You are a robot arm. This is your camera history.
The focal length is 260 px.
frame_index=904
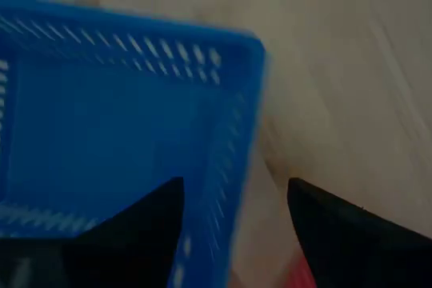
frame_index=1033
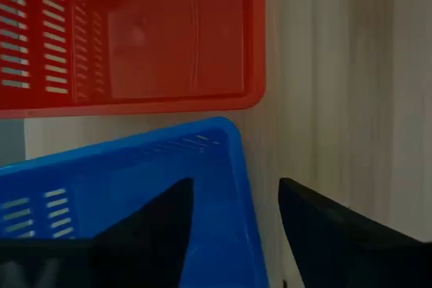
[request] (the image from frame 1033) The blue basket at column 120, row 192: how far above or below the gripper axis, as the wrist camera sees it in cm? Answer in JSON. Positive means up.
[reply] {"up_cm": -4.5}
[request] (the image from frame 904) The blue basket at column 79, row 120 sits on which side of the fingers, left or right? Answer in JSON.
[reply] {"answer": "left"}
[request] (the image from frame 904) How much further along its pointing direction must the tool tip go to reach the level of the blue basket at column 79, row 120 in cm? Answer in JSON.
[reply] {"answer_cm": 5.2}
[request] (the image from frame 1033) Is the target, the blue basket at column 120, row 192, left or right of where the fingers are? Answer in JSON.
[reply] {"answer": "left"}
